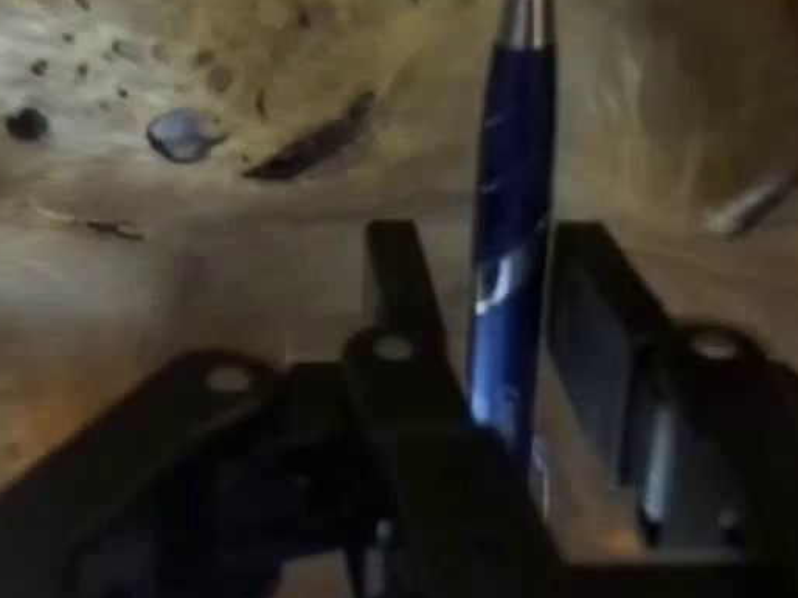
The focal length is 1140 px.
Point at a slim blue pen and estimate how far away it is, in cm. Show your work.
Location: (519, 125)
Edge pixels: (476, 194), (552, 200)
Size in the image = √((552 − 476)² + (200 − 194)²) = 76 px
True size ≈ 1.0 cm
Depth = focal length × true size ÷ size in the image = 1140 × 1.0 ÷ 76 = 15.0 cm
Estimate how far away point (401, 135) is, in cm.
18.3
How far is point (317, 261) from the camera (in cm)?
20.7
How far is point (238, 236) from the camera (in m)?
0.20
